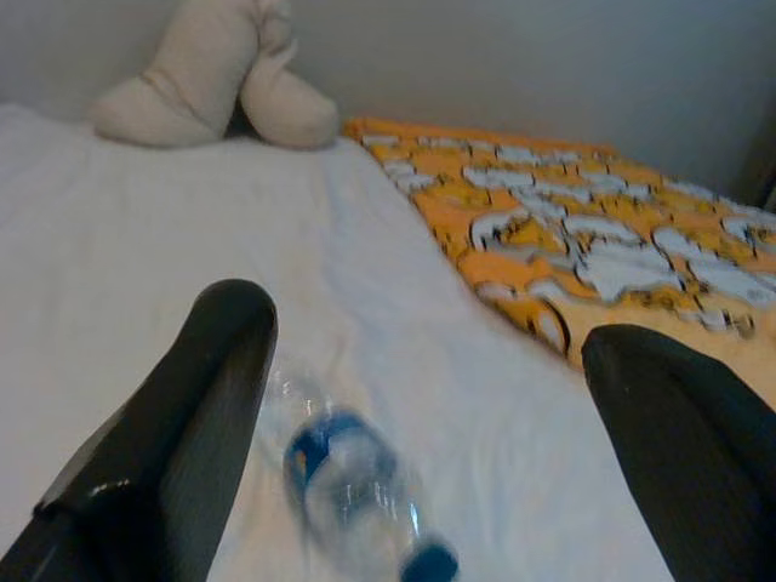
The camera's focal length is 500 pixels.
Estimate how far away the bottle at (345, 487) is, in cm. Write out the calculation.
Actual size ≈ 6.7 cm
Opposite edges: (305, 524), (389, 447)
Apparent size = √((389 − 305)² + (524 − 447)²) = 114 px
Distance from the camera = focal length × actual size ÷ apparent size = 500 × 6.7 ÷ 114 = 29.4 cm
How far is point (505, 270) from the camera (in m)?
0.60
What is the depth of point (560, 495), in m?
0.35
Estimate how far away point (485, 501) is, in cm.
33.4
